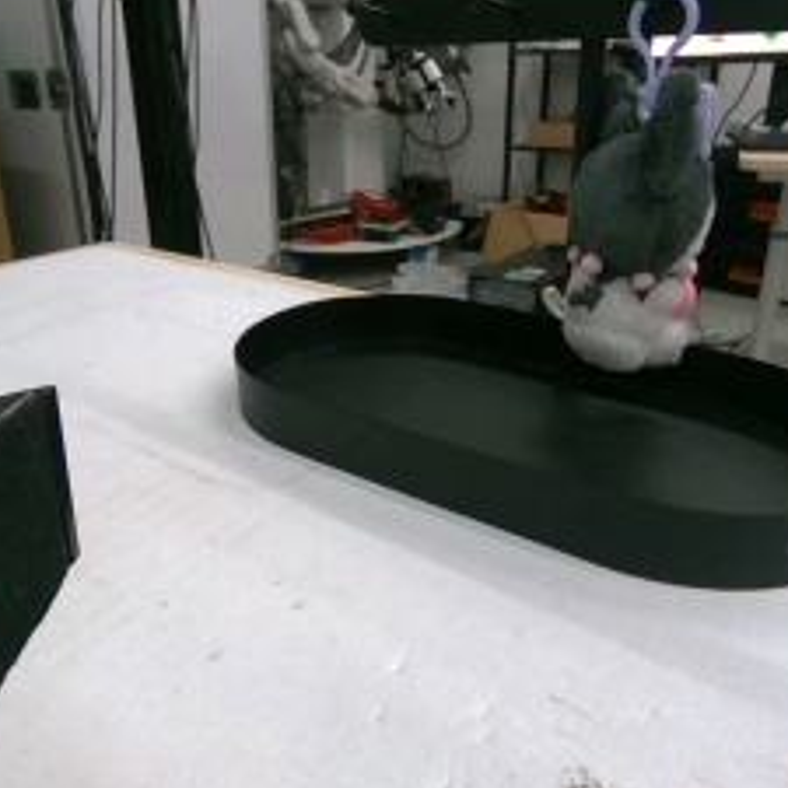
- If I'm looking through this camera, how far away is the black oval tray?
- 15.8 inches
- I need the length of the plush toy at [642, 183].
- 4.8 inches
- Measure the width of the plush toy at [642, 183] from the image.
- 2.2 inches
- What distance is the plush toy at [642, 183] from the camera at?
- 12.1 inches
